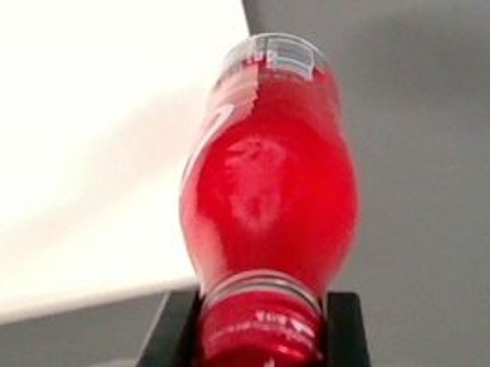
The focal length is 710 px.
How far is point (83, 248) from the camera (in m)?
0.441
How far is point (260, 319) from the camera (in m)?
0.132
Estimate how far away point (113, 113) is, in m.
0.421
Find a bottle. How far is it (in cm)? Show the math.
Position in the image: (266, 198)
Opposite edges: (186, 241), (350, 241)
Size in the image = 350 − 186 = 164 px
Actual size ≈ 4.3 cm
Distance from the camera = focal length × actual size / size in the image = 710 × 4.3 / 164 = 18.6 cm
